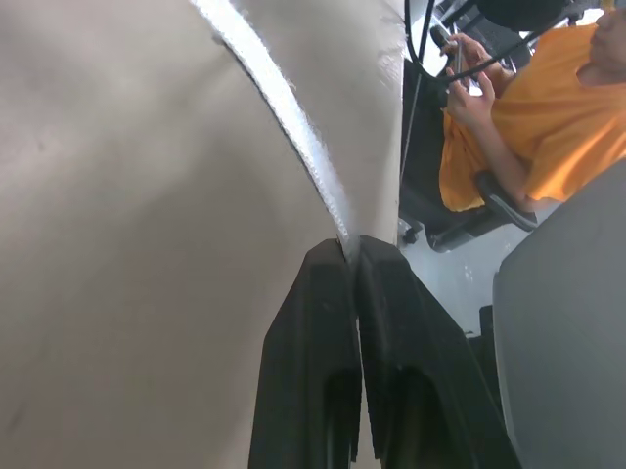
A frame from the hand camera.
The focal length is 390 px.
Behind the spot at pixel 263,362, at a greater camera distance, sits the spot at pixel 228,180, by 6.8 centimetres.
Seen from the camera, the spot at pixel 244,221 lies at a depth of 12.6 centimetres.
From the viewpoint, the spot at pixel 156,116 is farther than the spot at pixel 16,441 by approximately 5.6 centimetres.
The image puts the spot at pixel 535,187 at a depth of 84.6 centimetres.
Seen from the camera, the spot at pixel 218,142 lies at a depth of 13.7 centimetres.
